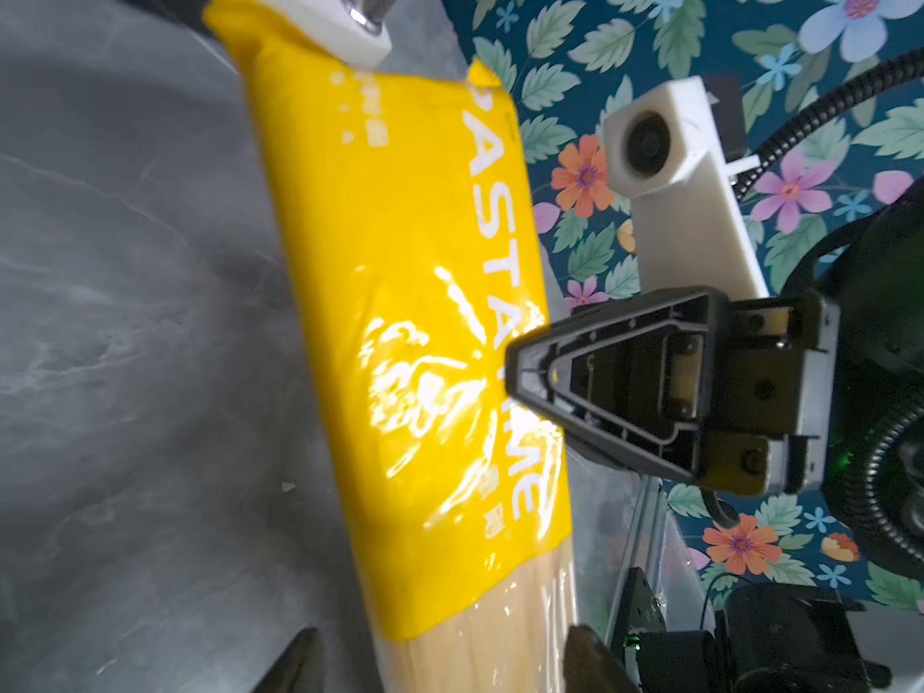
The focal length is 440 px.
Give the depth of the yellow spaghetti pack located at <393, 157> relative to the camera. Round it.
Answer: about 11 centimetres
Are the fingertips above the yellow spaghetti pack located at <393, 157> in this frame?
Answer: no
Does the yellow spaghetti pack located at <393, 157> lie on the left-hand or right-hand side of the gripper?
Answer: left
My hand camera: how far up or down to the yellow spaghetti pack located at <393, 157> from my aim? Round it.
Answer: up: 9 centimetres
